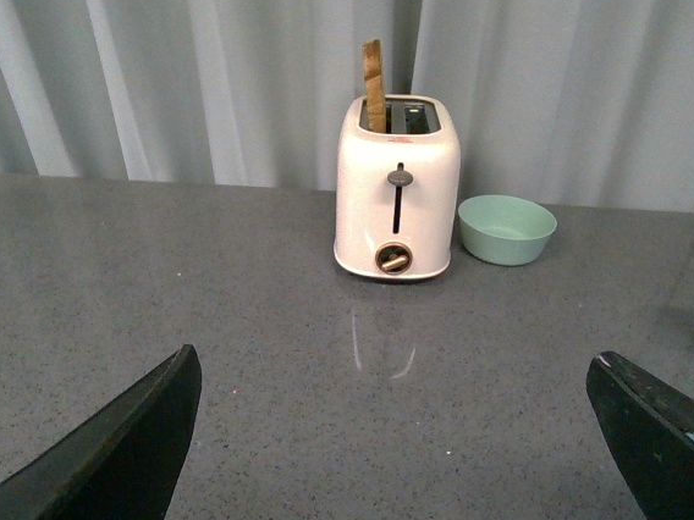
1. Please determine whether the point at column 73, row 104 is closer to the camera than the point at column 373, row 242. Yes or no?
No.
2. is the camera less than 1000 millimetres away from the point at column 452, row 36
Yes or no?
Yes.
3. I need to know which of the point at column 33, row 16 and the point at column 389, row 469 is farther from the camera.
point at column 33, row 16
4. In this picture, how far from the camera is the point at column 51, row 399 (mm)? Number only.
408
